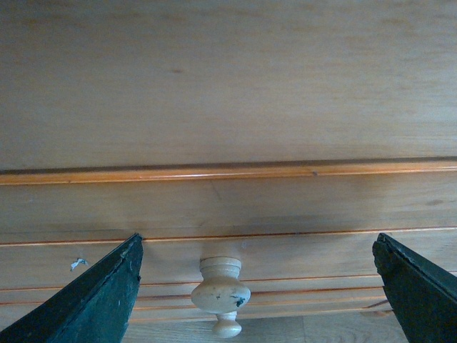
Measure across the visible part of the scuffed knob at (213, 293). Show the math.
Real size ≈ 2.2 cm
Edges: (194, 288), (247, 302)
Apparent size = √((247 - 194)² + (302 - 288)²) = 55 px
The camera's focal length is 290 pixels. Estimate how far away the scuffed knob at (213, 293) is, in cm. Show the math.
Depth = focal length · real size / apparent size = 290 · 2.2 / 55 = 11.6 cm
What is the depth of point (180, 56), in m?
0.047
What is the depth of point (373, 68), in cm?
5.0
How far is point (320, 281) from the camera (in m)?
0.158
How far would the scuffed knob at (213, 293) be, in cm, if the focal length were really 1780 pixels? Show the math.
Depth = focal length · real size / apparent size = 1780 · 2.2 / 55 = 71.2 cm
